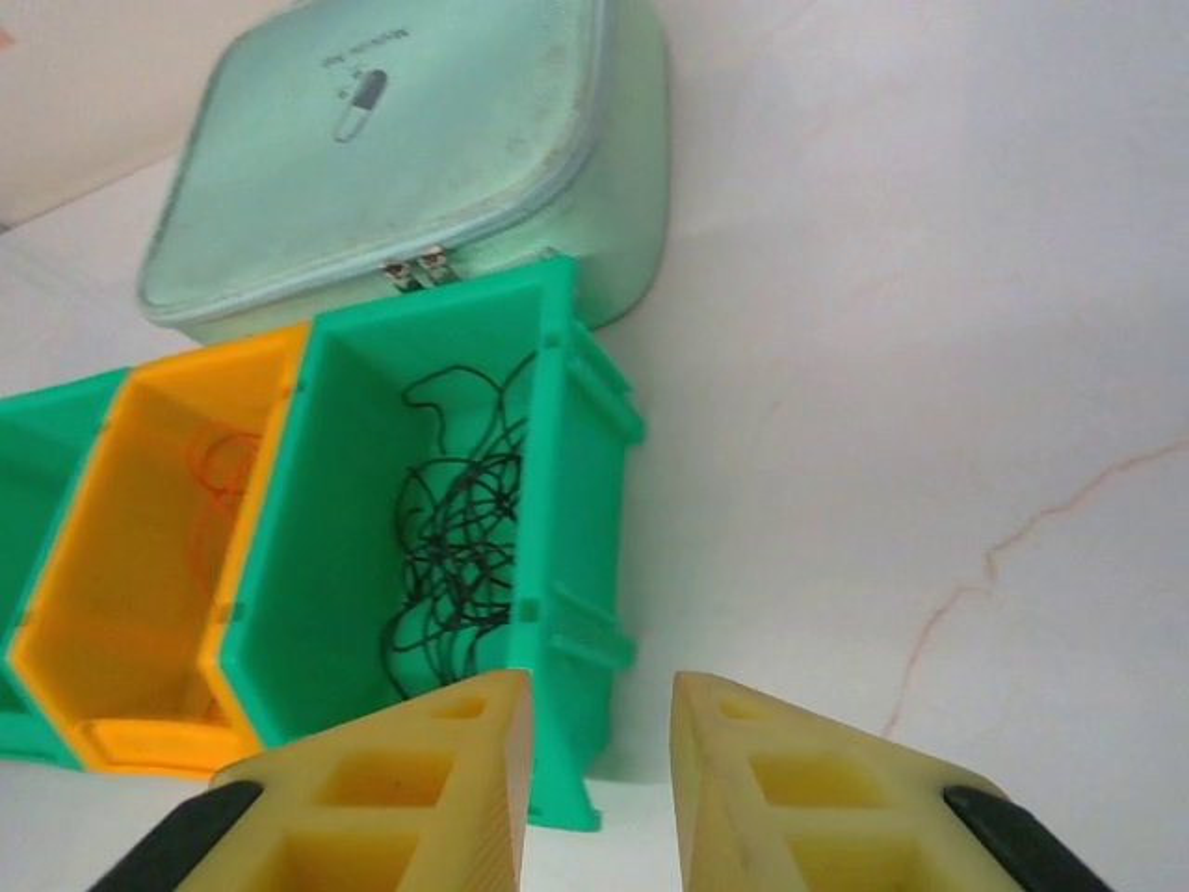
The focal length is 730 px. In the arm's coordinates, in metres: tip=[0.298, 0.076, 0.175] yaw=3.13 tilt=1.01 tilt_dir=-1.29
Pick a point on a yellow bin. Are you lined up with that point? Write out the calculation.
Yellow bin: pixel (125, 621)
Where the gripper would land if lowered vertically: (815, 779)
Error right in the picture ≈ -0.291 m
Error up in the picture ≈ 0.067 m
Picture right, in the arm's axes = (cos(yaw), sin(yaw)) = (cos(3.13), sin(3.13)) = (-1.000, 0.012)
Picture up, in the arm's axes = (-sin(yaw), cos(yaw)) = (-0.012, -1.000)
Move = error right × picture right + error up × picture up = -0.291 × (-1.000, 0.012) + 0.067 × (-0.012, -1.000) = (0.290, -0.070) m
Goal = tip + move = (0.298, 0.076) + (0.290, -0.070) = (0.588, 0.006) m
Distance to move = √(0.290² + (-0.070)²) = 0.298 m
Lined up (within 0.02 m)? 0.298 ≥ 0.02, so no
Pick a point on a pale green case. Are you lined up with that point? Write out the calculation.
Pale green case: pixel (385, 147)
Where the gripper would land if lowered vertically: (815, 779)
Error right in the picture ≈ -0.137 m
Error up in the picture ≈ 0.249 m
Picture right, in the arm's axes = (cos(yaw), sin(yaw)) = (cos(3.13), sin(3.13)) = (-1.000, 0.012)
Picture up, in the arm's axes = (-sin(yaw), cos(yaw)) = (-0.012, -1.000)
Move = error right × picture right + error up × picture up = -0.137 × (-1.000, 0.012) + 0.249 × (-0.012, -1.000) = (0.134, -0.251) m
Goal = tip + move = (0.298, 0.076) + (0.134, -0.251) = (0.432, -0.175) m
Distance to move = √(0.134² + (-0.251)²) = 0.285 m
Lined up (within 0.02 m)? 0.285 ≥ 0.02, so no
